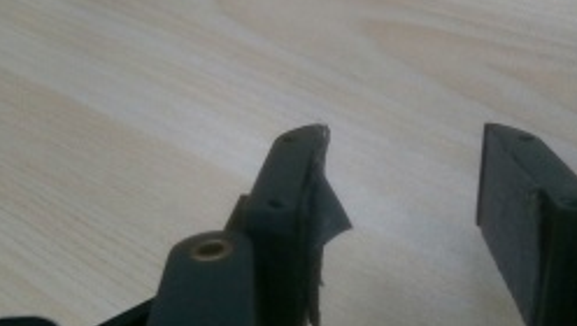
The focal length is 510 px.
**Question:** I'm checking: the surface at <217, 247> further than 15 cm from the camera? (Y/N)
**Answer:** N

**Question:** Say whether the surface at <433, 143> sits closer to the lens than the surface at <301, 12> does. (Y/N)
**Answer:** Y

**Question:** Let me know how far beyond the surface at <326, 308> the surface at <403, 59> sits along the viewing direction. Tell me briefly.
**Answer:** Approximately 2.5 cm.

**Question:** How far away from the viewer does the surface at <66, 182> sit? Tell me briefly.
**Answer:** It's 17.5 cm away.

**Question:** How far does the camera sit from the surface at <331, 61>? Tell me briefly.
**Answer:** The camera is 16.4 cm from the surface at <331, 61>.

